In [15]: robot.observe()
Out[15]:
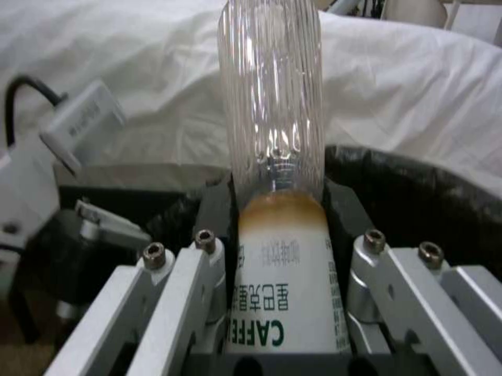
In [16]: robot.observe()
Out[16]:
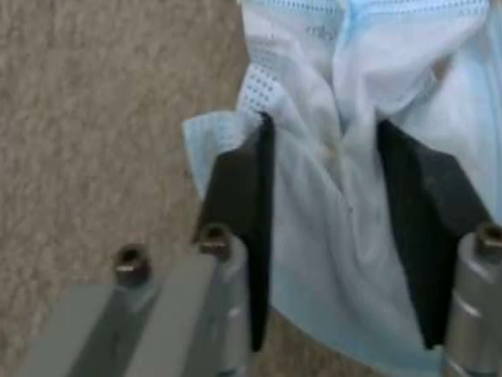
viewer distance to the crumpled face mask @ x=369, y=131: 12.1 centimeters
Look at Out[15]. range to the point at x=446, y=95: 40.0 centimeters
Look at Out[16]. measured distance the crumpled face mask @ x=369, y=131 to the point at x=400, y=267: 3.1 centimeters
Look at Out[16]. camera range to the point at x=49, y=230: 11.9 centimeters
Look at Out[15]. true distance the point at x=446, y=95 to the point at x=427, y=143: 6.2 centimeters
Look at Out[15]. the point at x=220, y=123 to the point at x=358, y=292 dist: 33.1 centimeters
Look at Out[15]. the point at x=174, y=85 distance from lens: 37.3 centimeters
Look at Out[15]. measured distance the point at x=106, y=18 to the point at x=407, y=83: 46.3 centimeters
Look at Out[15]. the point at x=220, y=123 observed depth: 38.7 centimeters
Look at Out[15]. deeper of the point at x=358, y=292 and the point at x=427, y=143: the point at x=427, y=143
